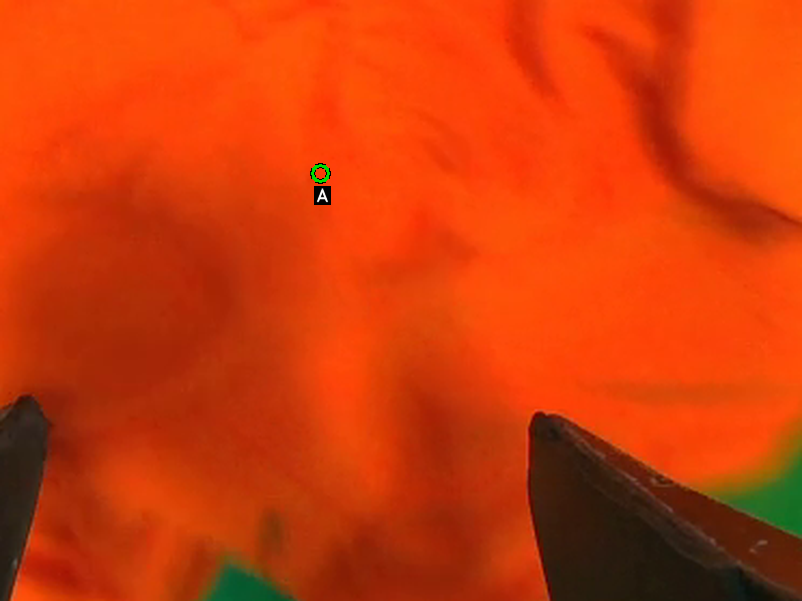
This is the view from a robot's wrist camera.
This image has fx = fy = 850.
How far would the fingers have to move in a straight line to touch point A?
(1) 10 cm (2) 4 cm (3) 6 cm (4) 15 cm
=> 3
